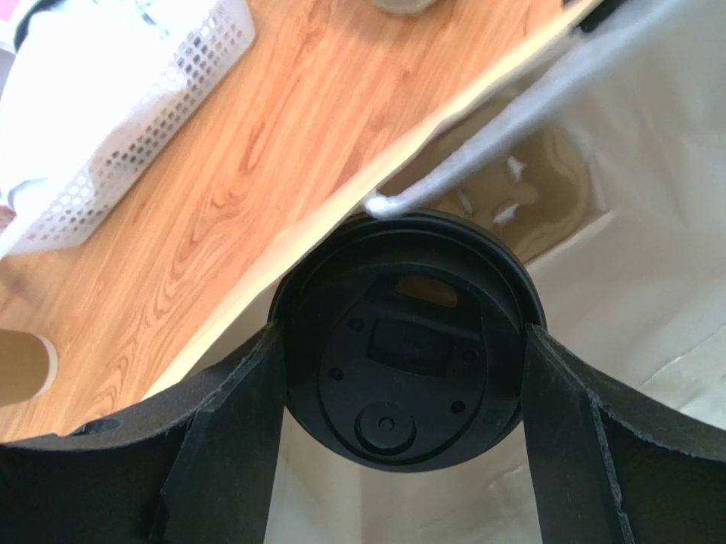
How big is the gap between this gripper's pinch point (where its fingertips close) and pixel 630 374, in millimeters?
110

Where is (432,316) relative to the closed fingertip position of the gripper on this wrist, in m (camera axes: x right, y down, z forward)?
(0.006, -0.008, -0.010)

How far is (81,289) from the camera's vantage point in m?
0.503

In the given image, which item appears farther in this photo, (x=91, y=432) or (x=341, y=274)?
(x=341, y=274)

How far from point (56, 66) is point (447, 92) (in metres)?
0.329

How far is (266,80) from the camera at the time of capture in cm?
47.4

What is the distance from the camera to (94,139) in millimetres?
384

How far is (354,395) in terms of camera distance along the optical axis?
0.146 metres

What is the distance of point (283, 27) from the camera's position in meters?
0.476

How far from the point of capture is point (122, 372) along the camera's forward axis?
1.569ft

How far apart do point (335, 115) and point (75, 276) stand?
11.84 inches

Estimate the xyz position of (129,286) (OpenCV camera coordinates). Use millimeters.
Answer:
(-220, 14, 488)

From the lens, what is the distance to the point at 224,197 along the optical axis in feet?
1.543

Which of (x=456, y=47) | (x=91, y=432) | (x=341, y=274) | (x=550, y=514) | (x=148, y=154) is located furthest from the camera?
(x=148, y=154)

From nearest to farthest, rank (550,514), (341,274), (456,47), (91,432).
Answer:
(91,432), (550,514), (341,274), (456,47)

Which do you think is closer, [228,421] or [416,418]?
[228,421]

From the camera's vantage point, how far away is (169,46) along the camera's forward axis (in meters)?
0.377

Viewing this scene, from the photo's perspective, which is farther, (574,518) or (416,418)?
(416,418)

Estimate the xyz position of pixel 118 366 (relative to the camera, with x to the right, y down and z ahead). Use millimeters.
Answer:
(-228, 88, 481)

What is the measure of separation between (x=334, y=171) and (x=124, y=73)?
191 millimetres

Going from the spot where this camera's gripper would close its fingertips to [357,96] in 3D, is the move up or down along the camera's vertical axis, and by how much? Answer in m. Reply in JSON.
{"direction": "up", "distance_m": 0.178}

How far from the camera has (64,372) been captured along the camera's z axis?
496mm

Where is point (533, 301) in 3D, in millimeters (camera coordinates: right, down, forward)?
(50, 9, 140)

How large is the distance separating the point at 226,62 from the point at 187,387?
43.6cm

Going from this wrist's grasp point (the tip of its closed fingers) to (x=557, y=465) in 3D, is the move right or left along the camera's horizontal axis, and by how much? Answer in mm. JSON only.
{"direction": "right", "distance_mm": 28}

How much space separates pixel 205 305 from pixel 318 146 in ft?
0.581

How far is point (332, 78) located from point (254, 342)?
0.382m
